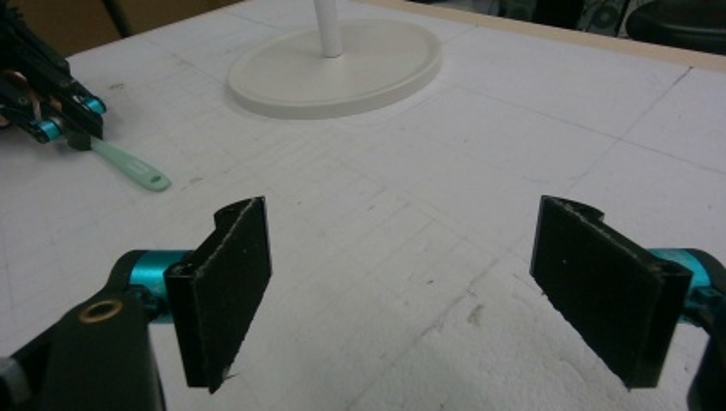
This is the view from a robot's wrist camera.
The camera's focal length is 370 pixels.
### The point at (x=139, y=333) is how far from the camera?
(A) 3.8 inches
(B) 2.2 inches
(B)

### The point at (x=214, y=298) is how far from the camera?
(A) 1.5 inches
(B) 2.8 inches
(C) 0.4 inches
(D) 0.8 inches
(B)

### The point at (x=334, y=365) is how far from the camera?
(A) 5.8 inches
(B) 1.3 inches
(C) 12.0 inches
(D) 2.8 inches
(A)

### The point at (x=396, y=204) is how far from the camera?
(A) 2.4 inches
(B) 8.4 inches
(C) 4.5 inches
(B)

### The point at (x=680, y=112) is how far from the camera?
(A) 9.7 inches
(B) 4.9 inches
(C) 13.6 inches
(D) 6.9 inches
(A)

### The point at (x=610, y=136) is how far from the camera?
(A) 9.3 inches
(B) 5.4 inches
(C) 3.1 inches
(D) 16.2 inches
(A)

